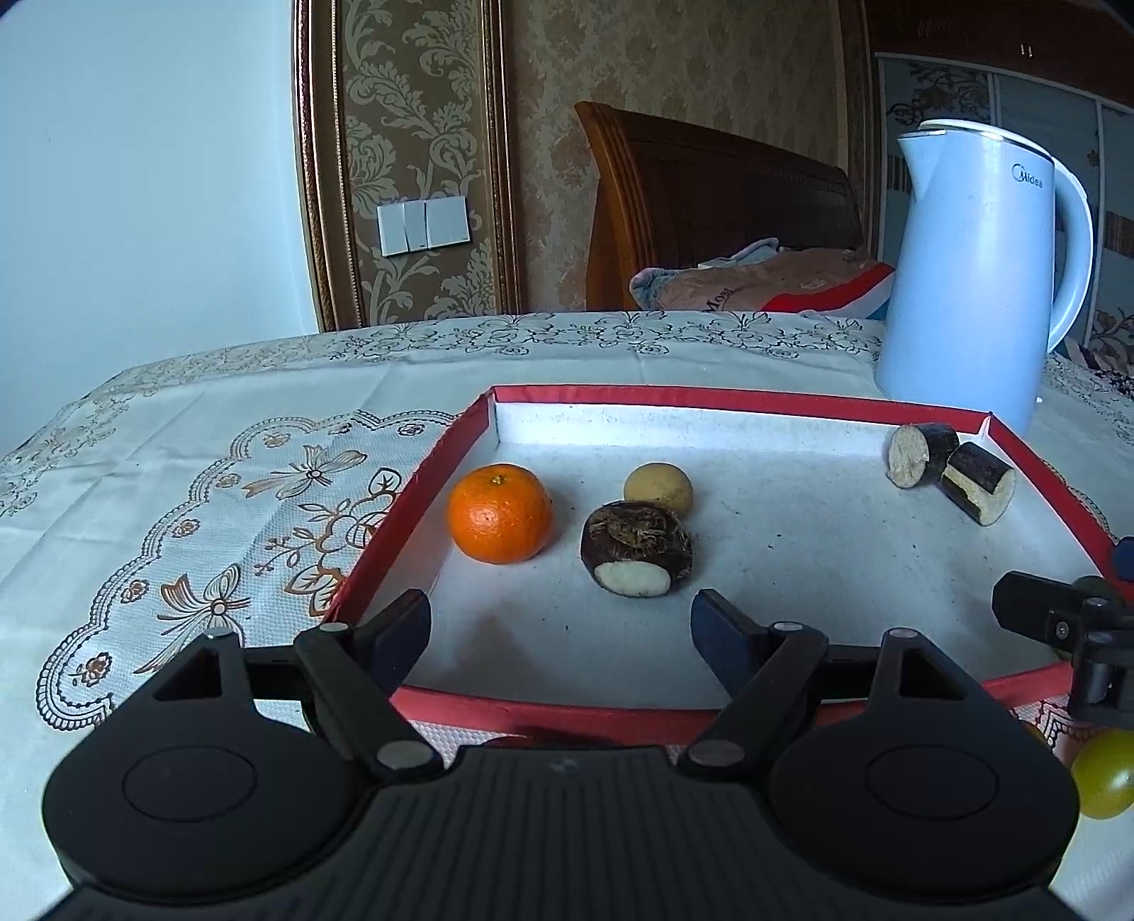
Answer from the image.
To grasp the orange, what opening width is needed? -> 4.2 cm
